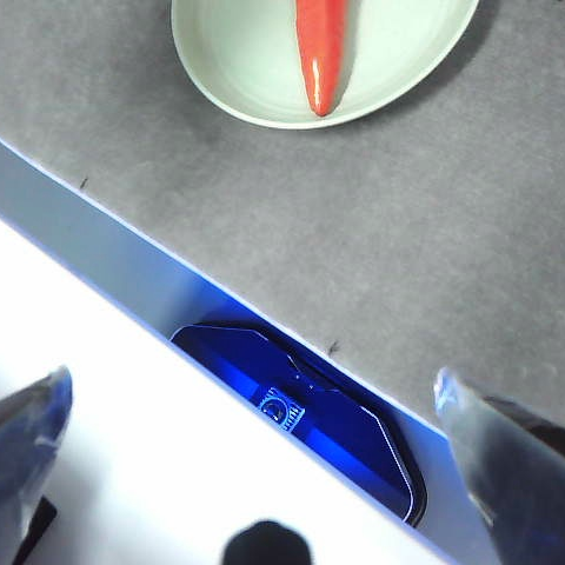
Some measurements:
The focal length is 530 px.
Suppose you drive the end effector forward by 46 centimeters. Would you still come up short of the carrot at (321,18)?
No.
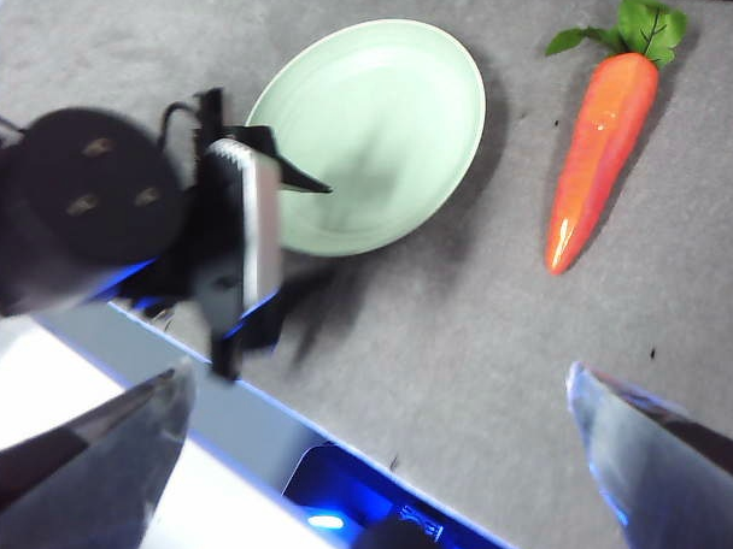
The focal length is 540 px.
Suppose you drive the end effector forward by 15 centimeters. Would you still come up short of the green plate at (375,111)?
Yes.
